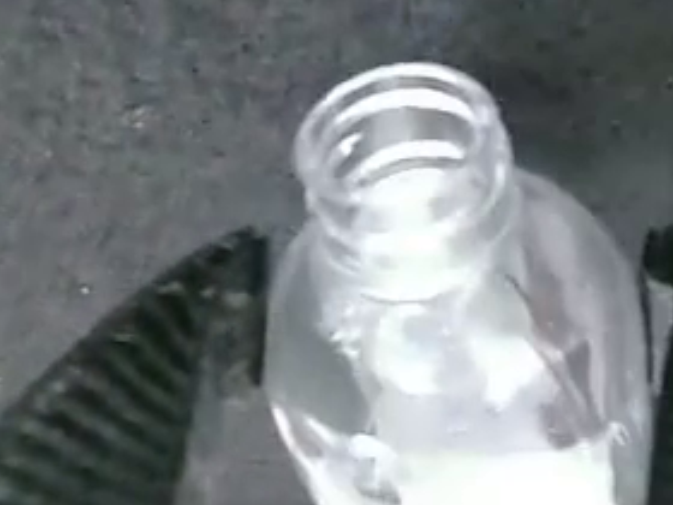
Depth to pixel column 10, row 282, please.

6.8 in

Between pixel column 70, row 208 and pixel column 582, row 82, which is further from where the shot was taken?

Pixel column 70, row 208

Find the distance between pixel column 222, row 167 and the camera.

5.6 in

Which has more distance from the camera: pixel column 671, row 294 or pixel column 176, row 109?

Pixel column 176, row 109

